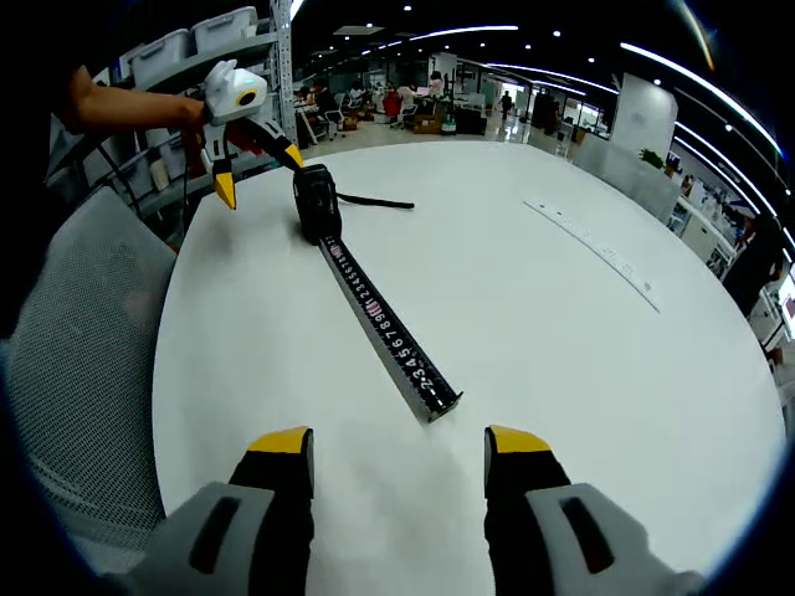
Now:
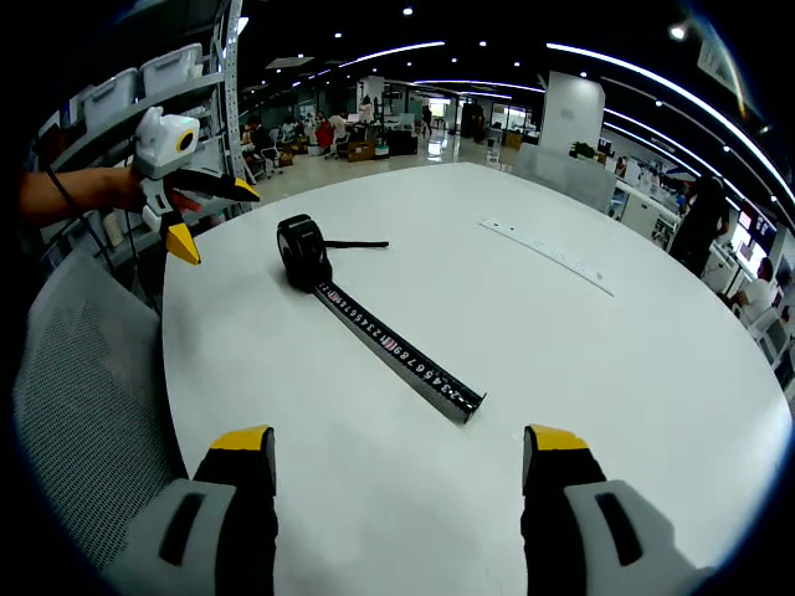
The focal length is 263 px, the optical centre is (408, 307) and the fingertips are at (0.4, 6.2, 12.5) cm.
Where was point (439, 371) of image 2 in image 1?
[417, 352]
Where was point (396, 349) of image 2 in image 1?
[379, 316]
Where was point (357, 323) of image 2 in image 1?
[348, 281]
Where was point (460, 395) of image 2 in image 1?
[432, 386]
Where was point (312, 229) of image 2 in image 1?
[324, 178]
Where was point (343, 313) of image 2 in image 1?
[339, 269]
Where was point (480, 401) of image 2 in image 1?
[454, 400]
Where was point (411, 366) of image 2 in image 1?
[388, 339]
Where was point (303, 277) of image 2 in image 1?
[311, 227]
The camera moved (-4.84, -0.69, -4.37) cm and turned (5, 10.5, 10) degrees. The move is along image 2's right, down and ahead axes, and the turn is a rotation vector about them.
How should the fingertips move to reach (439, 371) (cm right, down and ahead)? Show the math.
In image 1: (417, 352)
Lens distortion: small
Corrected for the turn = (417, 352) rotated by (-5, -10.5, -10) degrees = (378, 378)
Disparity in x = 378 - 439 = -61 px
Pixels from centre = 378 - 408 = -30 px
Depth = (focal length × move right - pixels from centre × move ahead) / disparity = (263 × (-4.84) - (-30) × (-4.37)) / (-61) = (-1272.92 - 131.1) / (-61) = -1404.02 / (-61) = 23.0 cm
Right of the camera ≈ 2.7 cm
Down from the camera ≈ 5.8 cm
Offset = (right, down, depth) - fingertips = (2.7, 5.8, 23.0) - (0.4, 6.2, 12.5) = (2.3, -0.4, 10.5) cm
Is that point where the fingertips would close? no
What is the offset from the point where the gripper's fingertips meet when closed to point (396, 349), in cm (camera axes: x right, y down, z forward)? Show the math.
In image 1: (379, 316)
Lens distortion: small
Corrected for the turn = (379, 316) rotated by (-5, -10.5, -10) degrees = (333, 349)
Disparity in x = 333 - 396 = -63 px
Pixels from centre = 333 - 408 = -75 px
Depth = (focal length × move right - pixels from centre × move ahead) / disparity = (263 × (-4.84) - (-75) × (-4.37)) / (-63) = (-1272.92 - 327.75) / (-63) = -1600.67 / (-63) = 25.4 cm
Right of the camera = (x - centre x) × depth / focal length = (396 - 408) × 25.4 / 263 = -1.2 cm
Down from the camera = (y - centre y) × depth / focal length = (349 - 307) × 25.4 / 263 = 4.1 cm
Offset = (right, down, depth) - fingertips = (-1.2, 4.1, 25.4) - (0.4, 6.2, 12.5) = (-1.6, -2.1, 12.9) cm
Is that point where the fingertips would close? no
